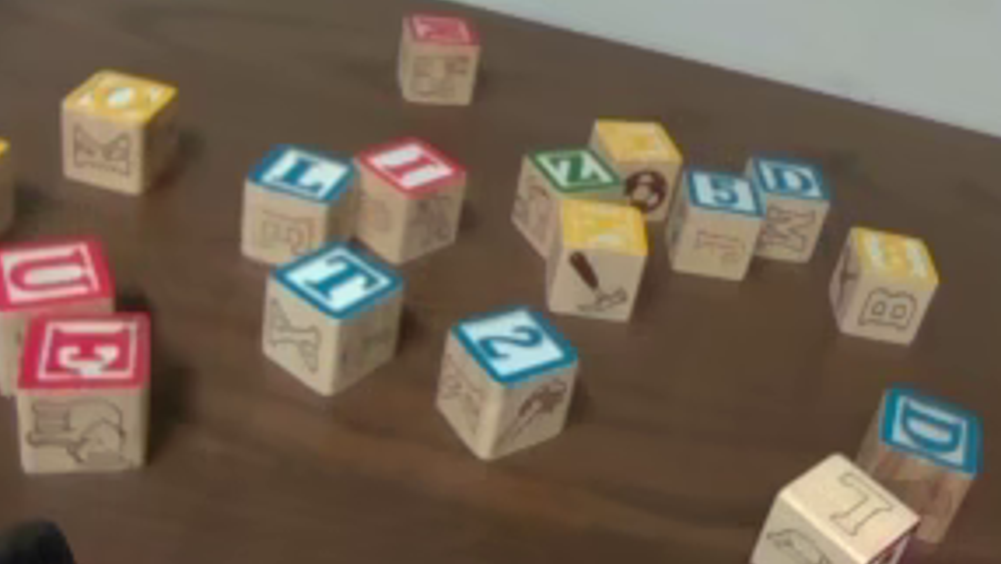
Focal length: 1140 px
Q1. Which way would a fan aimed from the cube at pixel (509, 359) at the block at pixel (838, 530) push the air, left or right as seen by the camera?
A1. right

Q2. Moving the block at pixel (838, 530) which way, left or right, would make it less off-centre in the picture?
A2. left

